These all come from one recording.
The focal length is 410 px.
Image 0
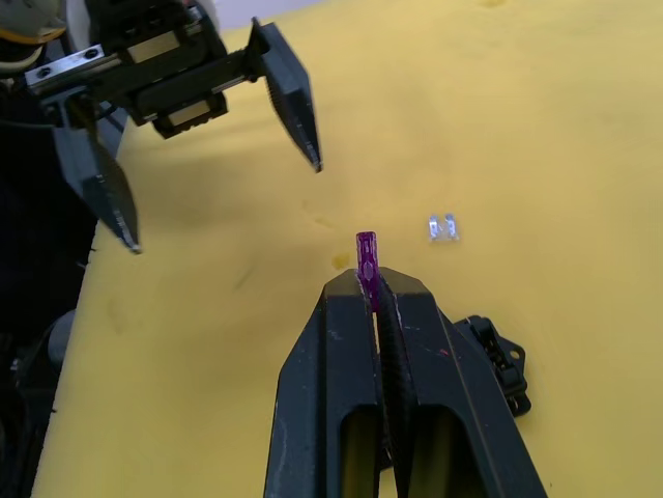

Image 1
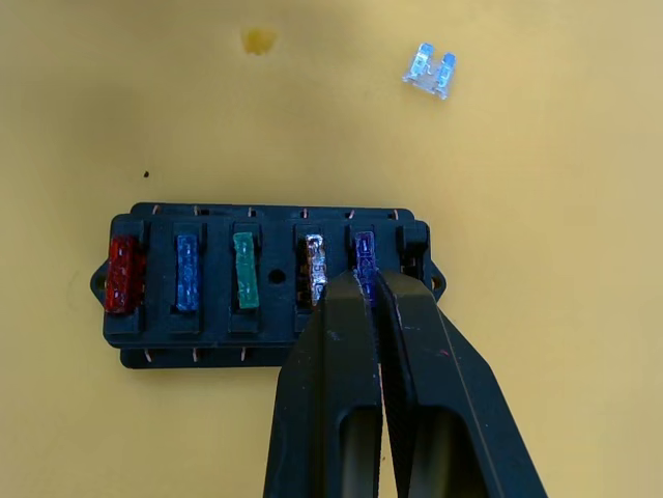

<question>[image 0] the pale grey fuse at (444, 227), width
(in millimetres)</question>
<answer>17 millimeters</answer>
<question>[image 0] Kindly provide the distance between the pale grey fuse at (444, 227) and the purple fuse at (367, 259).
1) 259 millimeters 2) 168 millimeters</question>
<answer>2</answer>
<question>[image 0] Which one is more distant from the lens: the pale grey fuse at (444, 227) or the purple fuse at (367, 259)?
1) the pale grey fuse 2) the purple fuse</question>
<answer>1</answer>
